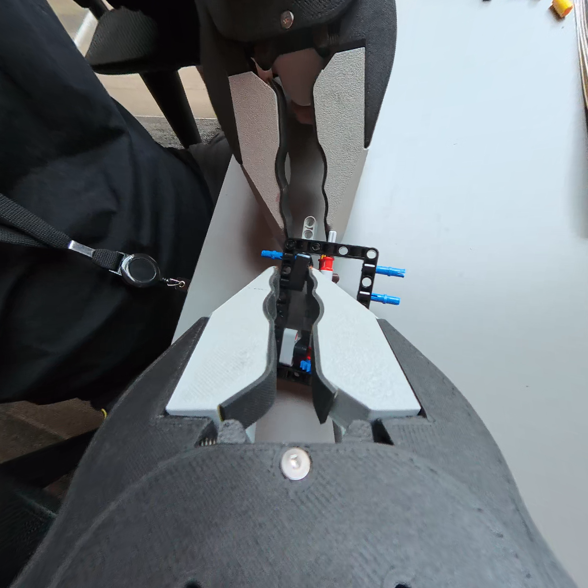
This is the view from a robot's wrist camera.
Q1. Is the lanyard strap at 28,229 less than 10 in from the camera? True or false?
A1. true

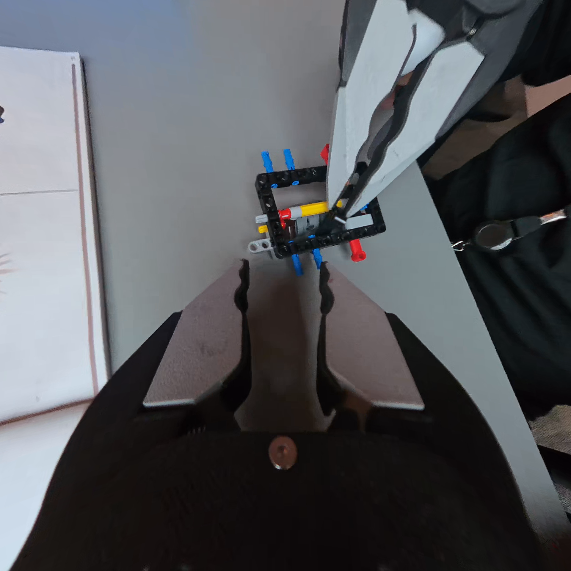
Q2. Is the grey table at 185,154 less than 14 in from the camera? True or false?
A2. true

